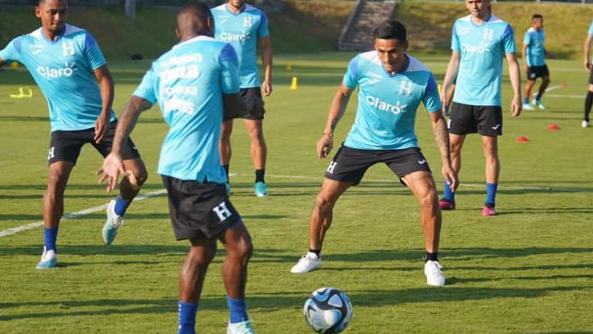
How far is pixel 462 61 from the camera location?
42.8 feet

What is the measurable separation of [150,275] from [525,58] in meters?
22.0

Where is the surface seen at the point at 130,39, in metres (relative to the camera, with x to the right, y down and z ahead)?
(-7.65, -5.85, 50.49)

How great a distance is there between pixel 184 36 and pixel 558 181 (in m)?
9.88

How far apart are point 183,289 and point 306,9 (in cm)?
6410

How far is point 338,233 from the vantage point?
11270mm

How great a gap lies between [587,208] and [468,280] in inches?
179

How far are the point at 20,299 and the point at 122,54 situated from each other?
132 ft

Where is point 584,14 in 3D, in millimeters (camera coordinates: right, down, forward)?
(17708, -9398, 67958)

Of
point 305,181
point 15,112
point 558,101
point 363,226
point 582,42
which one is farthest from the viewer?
point 582,42

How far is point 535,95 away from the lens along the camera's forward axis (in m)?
29.5

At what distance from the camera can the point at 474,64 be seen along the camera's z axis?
1290cm

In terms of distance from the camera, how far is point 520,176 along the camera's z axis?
1601 centimetres

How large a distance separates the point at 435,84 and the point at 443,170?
2.56 ft

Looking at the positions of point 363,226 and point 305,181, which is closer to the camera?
point 363,226

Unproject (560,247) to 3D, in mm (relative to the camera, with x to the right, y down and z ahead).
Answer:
(2584, 785, 10790)

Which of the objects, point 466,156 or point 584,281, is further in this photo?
point 466,156

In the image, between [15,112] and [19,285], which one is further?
[15,112]

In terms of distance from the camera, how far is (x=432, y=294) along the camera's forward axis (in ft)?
28.6

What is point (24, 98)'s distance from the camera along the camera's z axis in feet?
86.9

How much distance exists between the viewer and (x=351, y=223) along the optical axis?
11843 millimetres

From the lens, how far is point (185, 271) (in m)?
6.90

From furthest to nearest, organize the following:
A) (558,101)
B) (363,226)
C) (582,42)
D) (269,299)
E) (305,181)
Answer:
(582,42), (558,101), (305,181), (363,226), (269,299)
